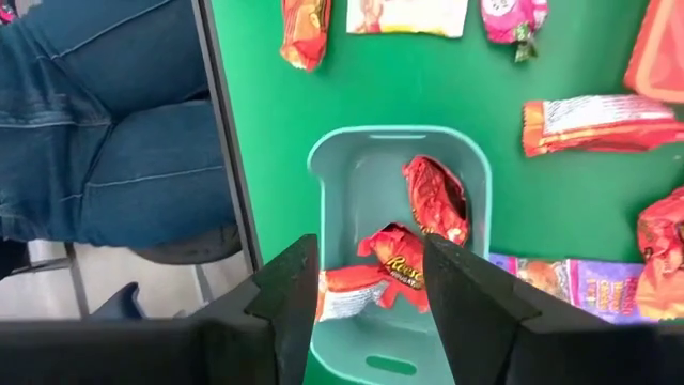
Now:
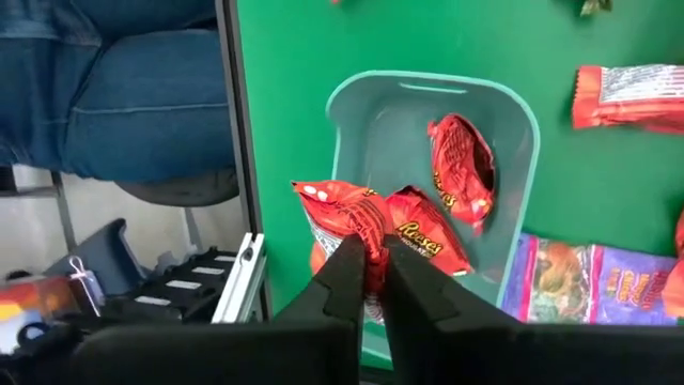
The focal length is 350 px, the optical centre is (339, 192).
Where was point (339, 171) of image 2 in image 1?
[327, 217]
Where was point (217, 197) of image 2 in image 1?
[225, 251]
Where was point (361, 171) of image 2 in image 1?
[348, 215]
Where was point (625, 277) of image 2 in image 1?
[601, 287]
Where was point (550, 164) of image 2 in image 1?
[516, 190]
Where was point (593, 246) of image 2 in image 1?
[568, 261]
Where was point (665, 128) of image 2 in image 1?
[605, 149]
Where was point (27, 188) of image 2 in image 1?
[41, 262]
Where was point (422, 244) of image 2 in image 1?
[411, 275]
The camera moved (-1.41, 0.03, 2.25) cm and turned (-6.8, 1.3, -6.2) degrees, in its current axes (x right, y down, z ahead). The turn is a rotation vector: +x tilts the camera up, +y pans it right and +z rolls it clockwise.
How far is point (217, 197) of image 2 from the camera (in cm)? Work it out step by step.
Same point in image 1: (225, 251)
Lens distortion: small
Corrected for the turn = (225, 251) rotated by (6.8, -1.3, 6.2) degrees = (214, 196)
Parallax in x = 214 - 217 = -3 px, too small to triangulate
Estimated depth ≈ 56.7 cm
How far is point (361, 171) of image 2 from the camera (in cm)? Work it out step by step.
Same point in image 1: (348, 215)
Lens distortion: small
Corrected for the turn = (348, 215) rotated by (6.8, -1.3, 6.2) degrees = (340, 174)
Parallax in x = 340 - 361 = -21 px
Pixels from centre = 340 - 339 = 1 px
Depth = (focal length * move right - pixels from centre * move ahead) / parallax = (350 * (-1.41) - 1 * 2.25) / (-21) = (-493.5 - 2.25) / (-21) = -495.75 / (-21) = 23.6 cm
